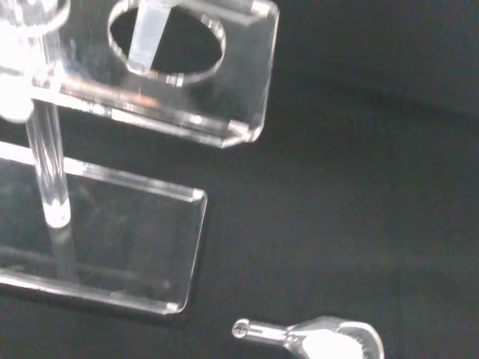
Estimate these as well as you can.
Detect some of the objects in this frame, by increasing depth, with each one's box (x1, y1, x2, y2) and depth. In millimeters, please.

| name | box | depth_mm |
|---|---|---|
| clear glass tube | [26, 101, 71, 228] | 234 |
| clear acrylic rack | [0, 0, 278, 315] | 441 |

